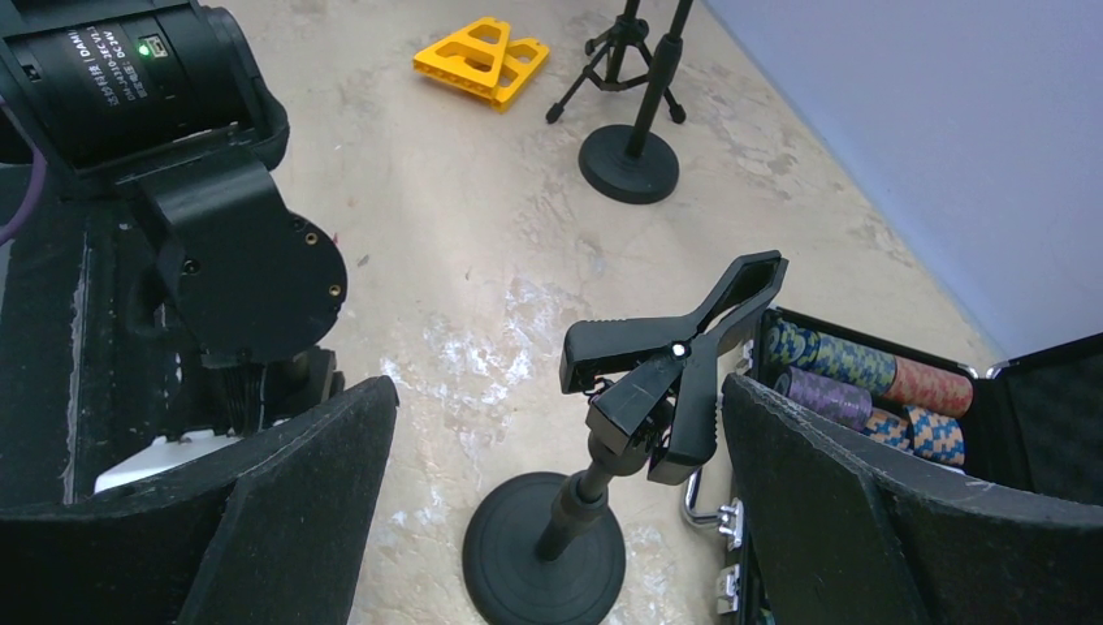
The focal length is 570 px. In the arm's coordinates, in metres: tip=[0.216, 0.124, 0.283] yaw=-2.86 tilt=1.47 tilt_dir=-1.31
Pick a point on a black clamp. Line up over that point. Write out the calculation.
Black clamp: pixel (653, 409)
Going straight down, the gripper lands at: (486, 615)
Gap right in the picture ≈ 0.028 m
Gap up in the picture ≈ 0.006 m
Picture right, in the arm's axes = (cos(yaw), sin(yaw)) = (cos(-2.86), sin(-2.86)) = (-0.961, -0.278)
Picture up, in the arm's axes = (-sin(yaw), cos(yaw)) = (0.278, -0.961)
Move = gap right × picture right + gap up × picture up = 0.028 × (-0.961, -0.278) + 0.006 × (0.278, -0.961) = (-0.025, -0.014) m
Goal = tip + move = (0.216, 0.124) + (-0.025, -0.014) = (0.191, 0.110) m
Distance to move = √((-0.025)² + (-0.014)²) = 0.029 m
Lined up to begin with (within 0.02 m)? 0.029 ≥ 0.02, so no
